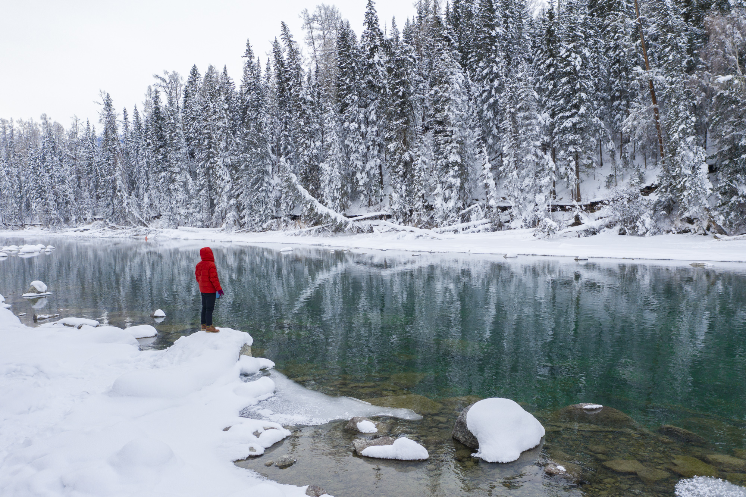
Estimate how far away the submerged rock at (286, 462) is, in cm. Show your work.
Opposite edges: (276, 466), (294, 457)
True size ≈ 25.1 cm
Size in pixels = √((294 − 276)² + (466 − 457)²) = 20 px
Focal length ≈ 410 px
Depth = focal length × true size / size in pixels = 410 × 25.1 / 20 = 514.5 cm
